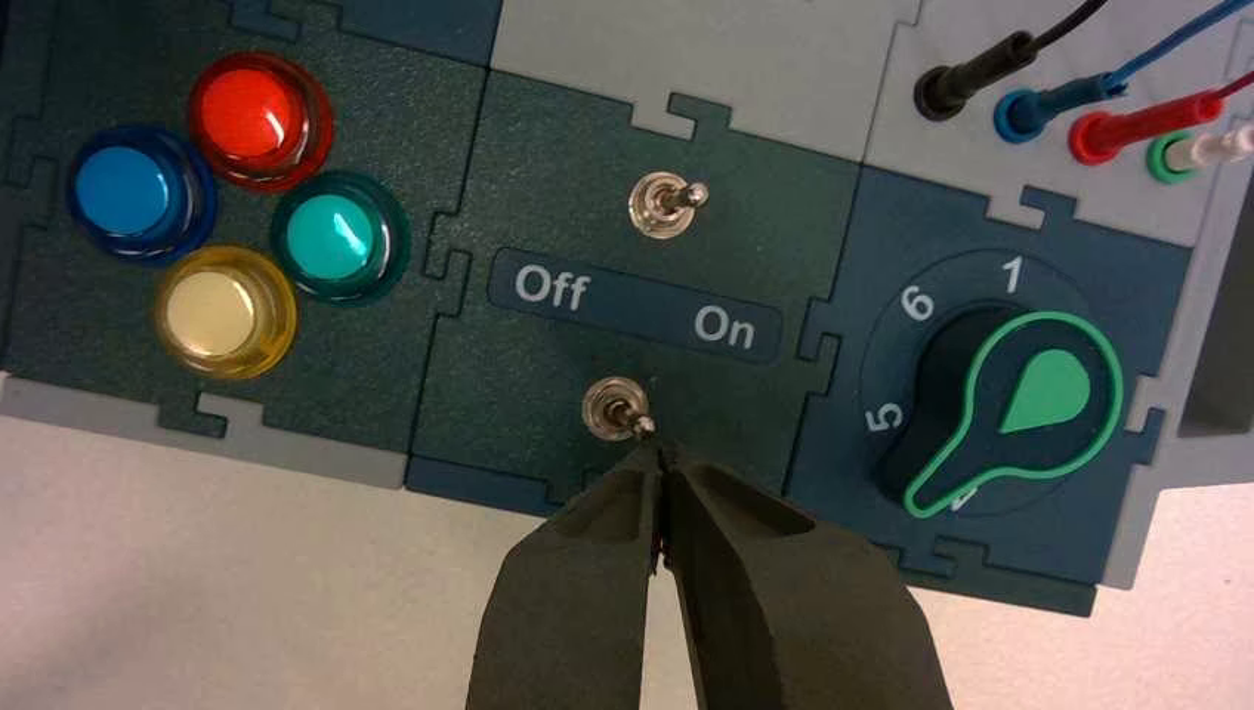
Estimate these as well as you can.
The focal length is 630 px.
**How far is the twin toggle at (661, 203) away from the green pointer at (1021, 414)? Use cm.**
10.2 centimeters.

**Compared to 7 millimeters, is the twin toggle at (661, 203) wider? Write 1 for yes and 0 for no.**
1

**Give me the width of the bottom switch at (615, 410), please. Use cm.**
1.7 centimeters.

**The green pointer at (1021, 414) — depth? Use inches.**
6.0 inches.

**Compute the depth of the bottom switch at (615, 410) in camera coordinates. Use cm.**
16.4 centimeters.

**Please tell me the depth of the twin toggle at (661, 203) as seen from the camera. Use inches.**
6.2 inches.

